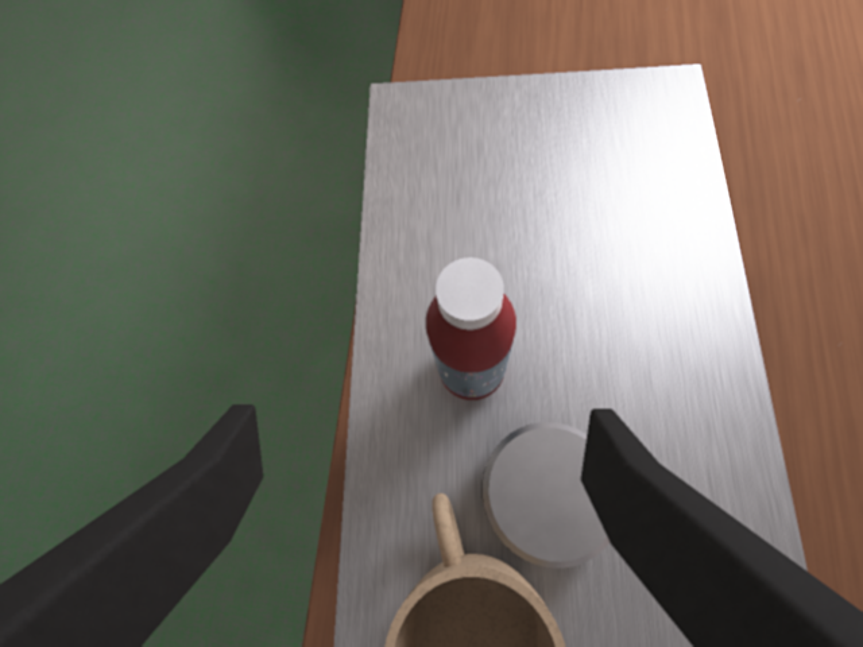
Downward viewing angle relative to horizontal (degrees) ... 71
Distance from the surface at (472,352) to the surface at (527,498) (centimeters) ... 11.3
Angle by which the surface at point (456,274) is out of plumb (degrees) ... 90
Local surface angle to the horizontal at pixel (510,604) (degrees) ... 0
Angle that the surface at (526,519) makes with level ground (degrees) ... 0
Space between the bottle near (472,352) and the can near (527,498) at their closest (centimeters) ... 3.1
